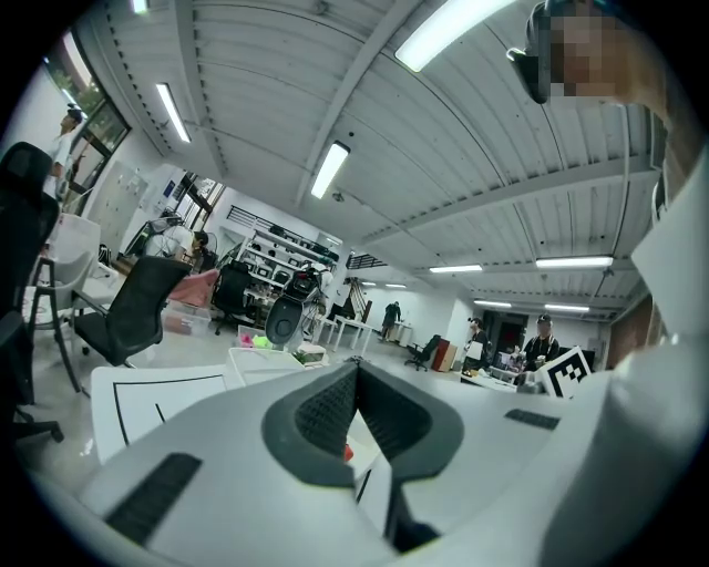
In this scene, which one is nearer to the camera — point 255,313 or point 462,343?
point 255,313

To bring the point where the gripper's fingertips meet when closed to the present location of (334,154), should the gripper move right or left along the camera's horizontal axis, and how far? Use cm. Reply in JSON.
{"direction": "left", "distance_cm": 24.1}

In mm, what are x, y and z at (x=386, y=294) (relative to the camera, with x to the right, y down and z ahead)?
(1089, 438, 5903)

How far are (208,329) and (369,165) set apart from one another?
10.648 ft

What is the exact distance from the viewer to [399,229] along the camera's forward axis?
306.0cm

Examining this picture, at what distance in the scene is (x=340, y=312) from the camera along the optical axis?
4.48 meters

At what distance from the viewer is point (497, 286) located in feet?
13.09

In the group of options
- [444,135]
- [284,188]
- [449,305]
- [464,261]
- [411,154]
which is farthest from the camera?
[449,305]

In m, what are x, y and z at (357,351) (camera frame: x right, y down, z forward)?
(0.040, 1.738, 3.967)

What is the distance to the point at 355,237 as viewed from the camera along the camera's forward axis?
13.738 ft

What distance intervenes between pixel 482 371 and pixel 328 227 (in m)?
3.98

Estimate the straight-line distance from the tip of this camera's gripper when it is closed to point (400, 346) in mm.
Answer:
5696

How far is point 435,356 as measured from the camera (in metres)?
4.51

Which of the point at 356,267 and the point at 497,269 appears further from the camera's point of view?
the point at 356,267

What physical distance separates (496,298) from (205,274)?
7123 millimetres

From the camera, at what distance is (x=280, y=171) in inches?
97.26

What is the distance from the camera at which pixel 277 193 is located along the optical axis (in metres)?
3.21

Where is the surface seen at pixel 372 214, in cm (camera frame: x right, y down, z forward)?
(33.3, -131.7, 310.7)

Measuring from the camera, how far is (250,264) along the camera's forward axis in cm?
288.4

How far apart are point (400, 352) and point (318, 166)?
525.7 cm

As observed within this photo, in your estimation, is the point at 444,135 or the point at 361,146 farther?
the point at 361,146

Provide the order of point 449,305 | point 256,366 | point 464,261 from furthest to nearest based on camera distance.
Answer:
point 449,305
point 464,261
point 256,366

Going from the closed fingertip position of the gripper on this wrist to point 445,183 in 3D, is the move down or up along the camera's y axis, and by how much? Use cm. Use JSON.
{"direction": "up", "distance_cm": 132.3}

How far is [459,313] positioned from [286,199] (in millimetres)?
5901

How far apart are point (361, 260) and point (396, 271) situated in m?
1.24

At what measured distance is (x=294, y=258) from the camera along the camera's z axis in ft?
10.89

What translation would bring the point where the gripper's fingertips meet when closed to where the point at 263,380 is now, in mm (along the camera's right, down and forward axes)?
(-213, 165, 201)
